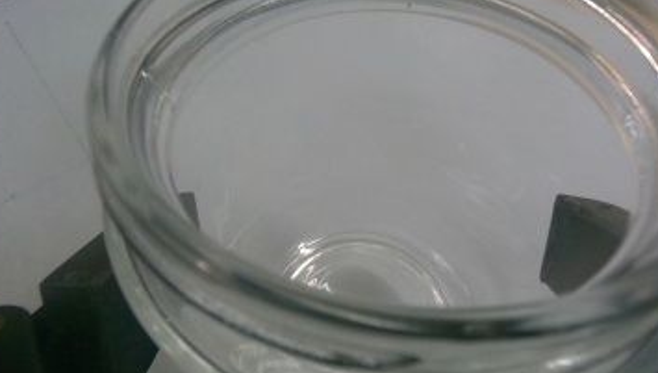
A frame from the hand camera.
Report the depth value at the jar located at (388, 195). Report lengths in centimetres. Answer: 22.0
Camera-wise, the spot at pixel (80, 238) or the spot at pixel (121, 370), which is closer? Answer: spot at pixel (121, 370)
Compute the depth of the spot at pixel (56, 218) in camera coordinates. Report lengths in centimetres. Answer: 21.0
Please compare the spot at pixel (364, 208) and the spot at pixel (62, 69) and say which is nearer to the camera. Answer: spot at pixel (364, 208)
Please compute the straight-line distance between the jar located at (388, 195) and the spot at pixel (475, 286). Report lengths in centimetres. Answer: 6.4
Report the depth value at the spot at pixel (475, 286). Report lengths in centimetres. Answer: 19.3
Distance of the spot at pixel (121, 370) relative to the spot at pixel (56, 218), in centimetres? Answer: 18.1
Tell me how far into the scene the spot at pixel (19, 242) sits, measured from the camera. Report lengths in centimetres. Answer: 20.2
